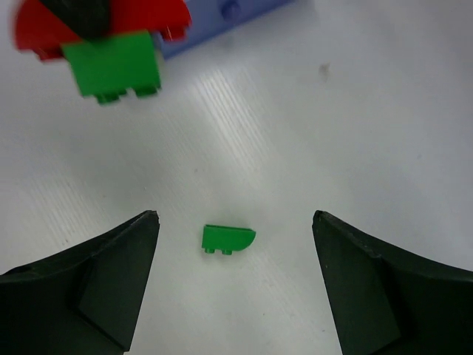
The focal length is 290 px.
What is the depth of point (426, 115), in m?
0.323
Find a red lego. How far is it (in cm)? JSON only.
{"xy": [40, 32], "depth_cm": 9.9}
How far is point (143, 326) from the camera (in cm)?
27.2
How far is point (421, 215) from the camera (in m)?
0.310
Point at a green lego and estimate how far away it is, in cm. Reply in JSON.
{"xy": [109, 66], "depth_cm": 10.6}
